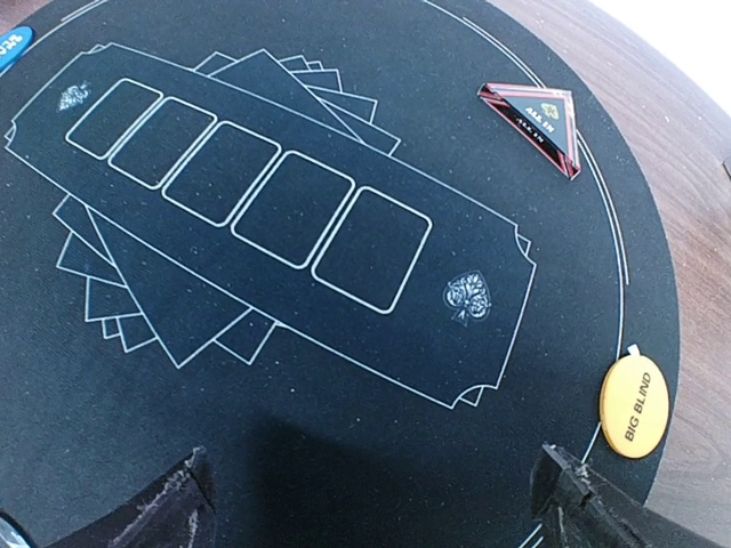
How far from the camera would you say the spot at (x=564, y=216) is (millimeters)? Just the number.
175
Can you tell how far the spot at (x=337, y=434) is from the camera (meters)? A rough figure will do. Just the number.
0.12
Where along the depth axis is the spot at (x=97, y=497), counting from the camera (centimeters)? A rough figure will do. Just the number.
10
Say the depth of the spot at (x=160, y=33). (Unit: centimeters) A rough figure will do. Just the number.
17
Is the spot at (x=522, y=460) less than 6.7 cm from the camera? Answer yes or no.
No
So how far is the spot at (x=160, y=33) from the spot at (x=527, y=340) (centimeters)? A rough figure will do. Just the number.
25
